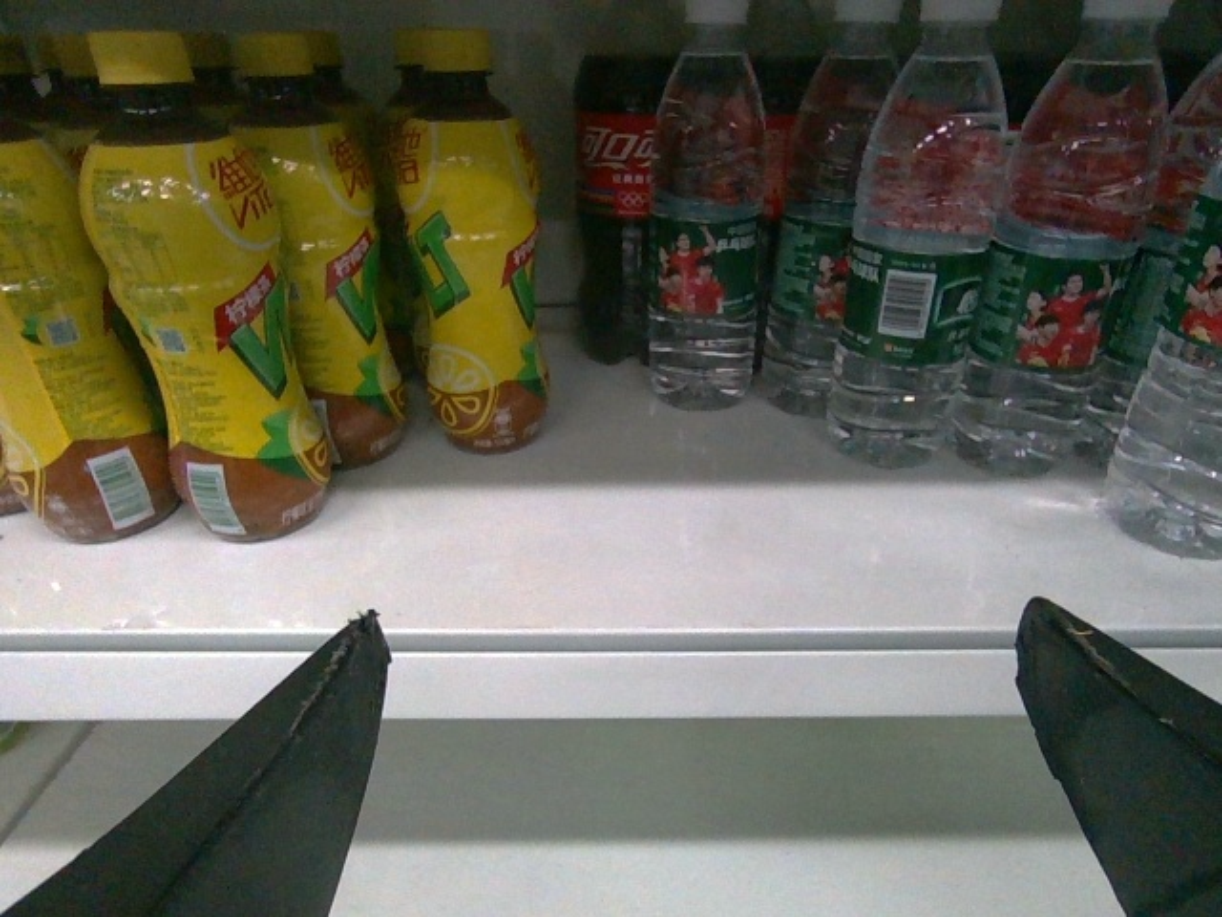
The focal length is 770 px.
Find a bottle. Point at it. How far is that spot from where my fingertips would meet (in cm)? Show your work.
Where the fingertips would meet: pixel (693, 651), depth ≈ 10.0 cm
Bottle: pixel (936, 151), depth ≈ 33.1 cm
Ahead = object depth − fingertip depth = 33.1 − 10.0 = 23.1 cm
Right of the fingertips ≈ 12.6 cm
Down from the fingertips ≈ -16.5 cm
Distance = √(ahead² + right² + down²) = √(23.1² + 12.6² + (-16.5)²) = 31.1 cm
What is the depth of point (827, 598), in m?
0.32
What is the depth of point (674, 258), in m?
0.42
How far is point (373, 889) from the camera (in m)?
0.47
